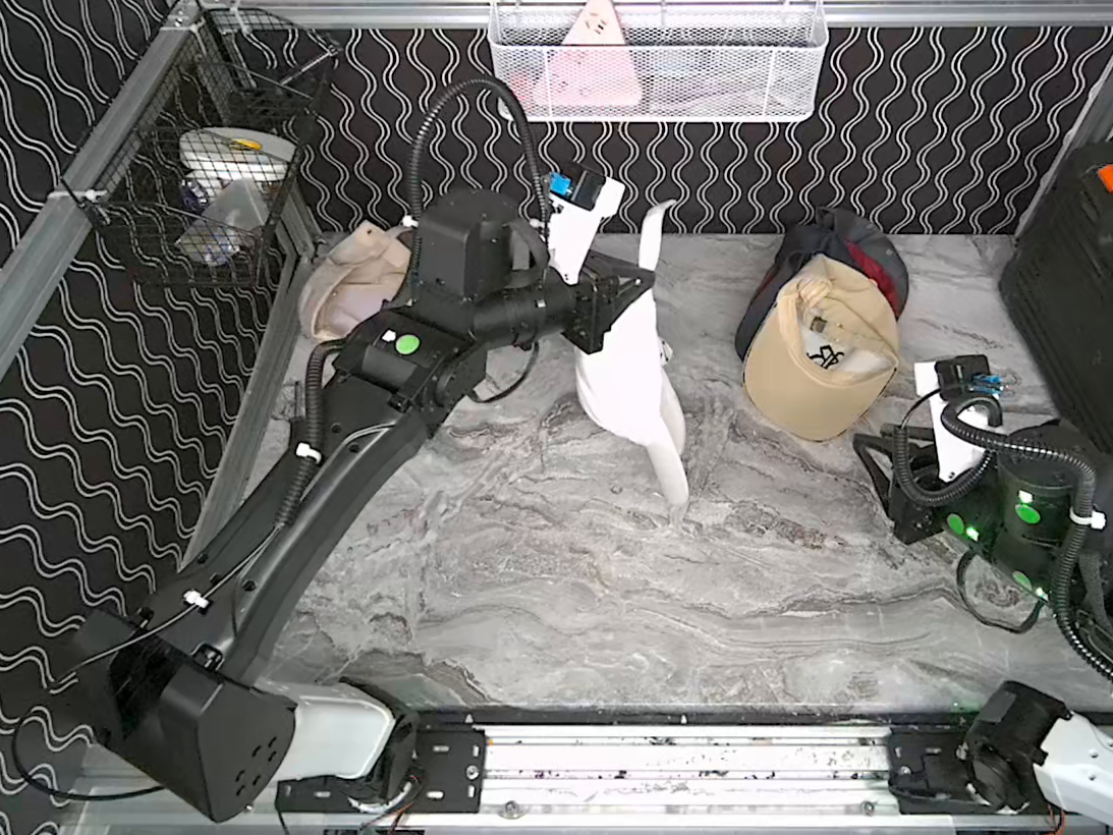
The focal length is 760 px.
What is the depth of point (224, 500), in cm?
99.8
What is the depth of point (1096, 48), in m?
1.007
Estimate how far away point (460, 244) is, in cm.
51.0
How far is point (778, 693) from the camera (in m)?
0.808
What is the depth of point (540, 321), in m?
0.602
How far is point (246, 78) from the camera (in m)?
1.020
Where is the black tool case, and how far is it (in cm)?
(1108, 287), 89.1 cm
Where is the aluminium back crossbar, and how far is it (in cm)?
(221, 9), 92.9 cm
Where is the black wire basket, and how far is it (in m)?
(210, 155), 0.811 m
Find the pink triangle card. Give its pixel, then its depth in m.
(572, 77), 0.893 m
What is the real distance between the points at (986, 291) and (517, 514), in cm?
78.0
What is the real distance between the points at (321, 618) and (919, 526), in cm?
65.8
